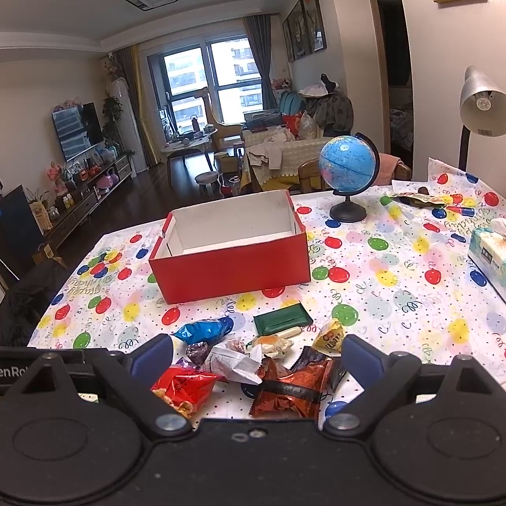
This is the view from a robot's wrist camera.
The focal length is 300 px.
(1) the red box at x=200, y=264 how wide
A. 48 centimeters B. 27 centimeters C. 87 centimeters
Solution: B.
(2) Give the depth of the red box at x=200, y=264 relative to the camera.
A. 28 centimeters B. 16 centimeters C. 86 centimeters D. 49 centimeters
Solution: D.
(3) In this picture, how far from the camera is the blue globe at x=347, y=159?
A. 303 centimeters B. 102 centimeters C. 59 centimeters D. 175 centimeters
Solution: C.
